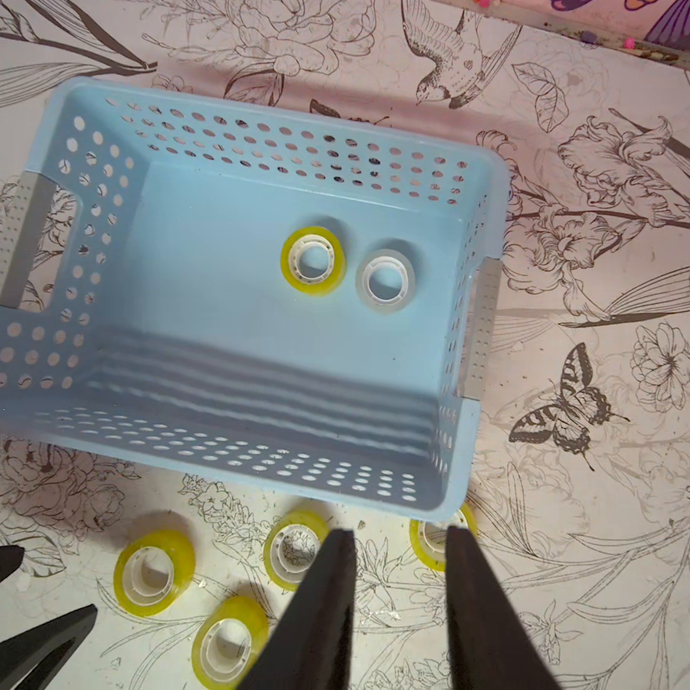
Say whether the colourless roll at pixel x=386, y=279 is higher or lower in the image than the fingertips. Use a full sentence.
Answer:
In the image, the colourless roll at pixel x=386, y=279 appears higher than the fingertips.
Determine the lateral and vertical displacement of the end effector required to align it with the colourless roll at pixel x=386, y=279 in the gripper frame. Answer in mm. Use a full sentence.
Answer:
The gripper should go 14 millimeters to the left and 25 millimeters down.
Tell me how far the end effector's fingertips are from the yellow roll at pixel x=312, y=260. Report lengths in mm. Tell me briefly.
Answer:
About 260 millimeters straight-line.
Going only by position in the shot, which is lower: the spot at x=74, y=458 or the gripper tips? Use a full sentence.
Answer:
In the shot, the gripper tips appear lower than the spot at x=74, y=458.
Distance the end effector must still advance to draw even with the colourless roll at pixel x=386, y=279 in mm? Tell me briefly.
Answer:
Still 242 millimeters.
